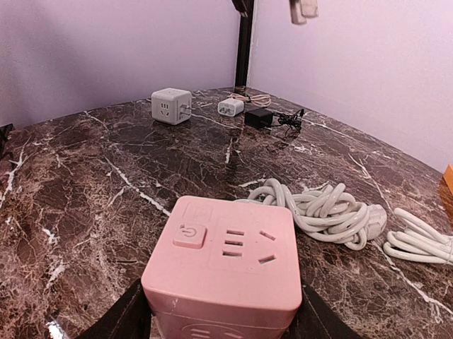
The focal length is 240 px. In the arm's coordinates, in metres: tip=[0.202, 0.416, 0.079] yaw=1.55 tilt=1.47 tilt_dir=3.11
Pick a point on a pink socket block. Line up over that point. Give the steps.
Pink socket block: pixel (221, 278)
Going straight down, the gripper lands at: (220, 293)
Gap right in the picture: about -0.001 m
Gap up in the picture: about -0.003 m
Picture right, in the arm's axes = (cos(yaw), sin(yaw)) = (cos(1.55), sin(1.55)) = (0.021, 1.000)
Picture up, in the arm's axes = (-sin(yaw), cos(yaw)) = (-1.000, 0.021)
Move = gap right * picture right + gap up * picture up = -0.001 * (0.021, 1.000) + (-0.003) * (-1.000, 0.021) = (0.003, -0.001) m
New position = tip + move = (0.202, 0.416) + (0.003, -0.001) = (0.205, 0.415) m
Length of the move = sqrt(0.003^2 + (-0.001)^2) = 0.003 m
Lined up before the move (within 0.02 m)? 0.003 < 0.02, so yes
